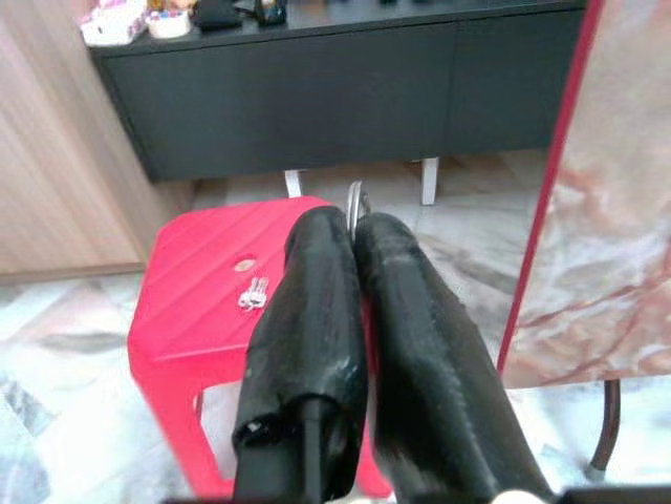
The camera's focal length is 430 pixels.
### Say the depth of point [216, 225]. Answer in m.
Roughly 0.596 m.

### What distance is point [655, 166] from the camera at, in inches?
Its depth is about 14.5 in.

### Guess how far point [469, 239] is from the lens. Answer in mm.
Approximately 1173 mm.

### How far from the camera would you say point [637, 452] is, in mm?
Looks like 740 mm.

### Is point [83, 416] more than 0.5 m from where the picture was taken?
yep

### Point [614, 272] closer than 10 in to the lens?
nope

